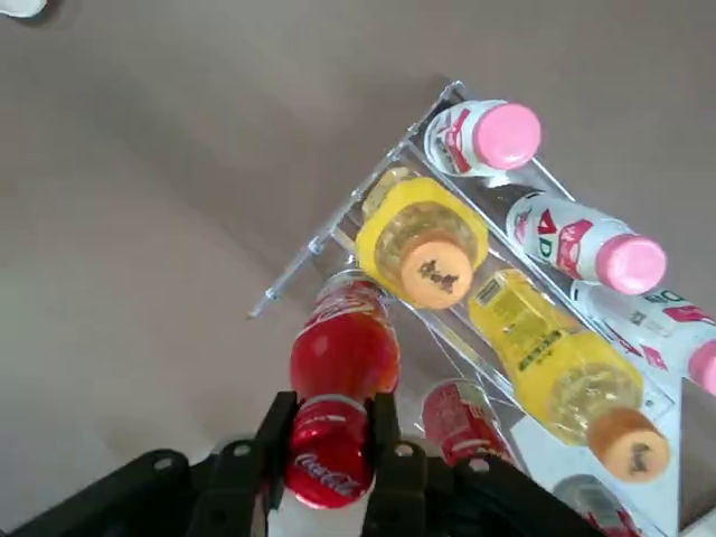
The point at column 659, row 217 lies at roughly 18.4 inches from the camera.
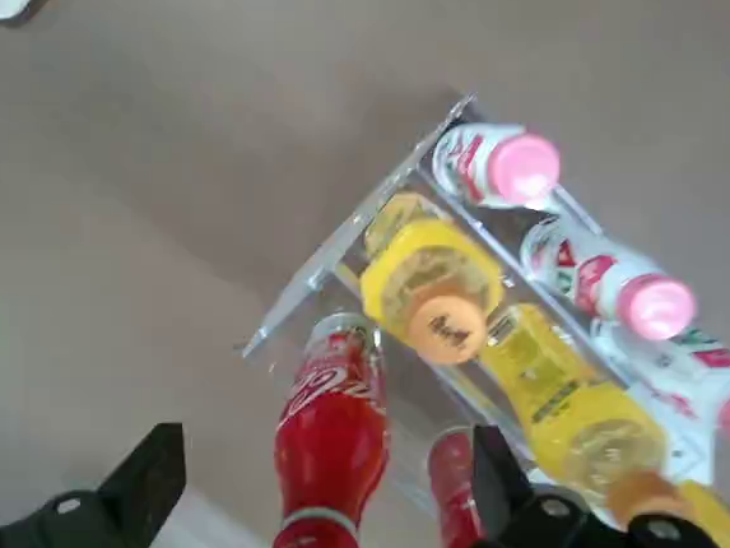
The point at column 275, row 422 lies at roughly 21.4 inches from the camera.
